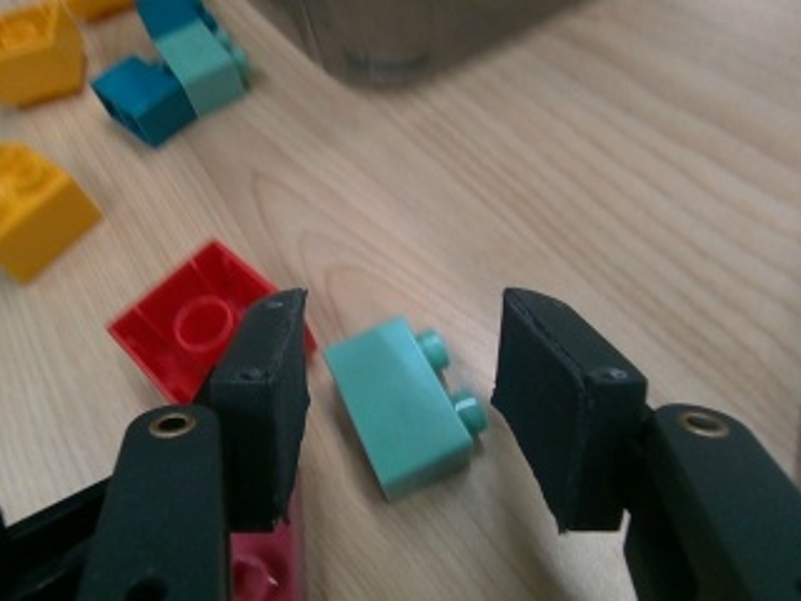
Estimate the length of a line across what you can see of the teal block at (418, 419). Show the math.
Real size: about 3.4 cm
Edges: (376, 326), (443, 474)
Apparent size = sqrt((443 - 376)^2 + (474 - 326)^2) = 162 px
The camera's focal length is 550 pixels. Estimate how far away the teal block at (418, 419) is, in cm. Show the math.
Distance from the camera = focal length * real size / apparent size = 550 * 3.4 / 162 = 11.5 cm
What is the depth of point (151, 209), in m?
0.17
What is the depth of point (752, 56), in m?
0.16
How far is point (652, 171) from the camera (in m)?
0.15
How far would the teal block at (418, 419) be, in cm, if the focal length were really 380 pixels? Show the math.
Distance from the camera = focal length * real size / apparent size = 380 * 3.4 / 162 = 8.0 cm
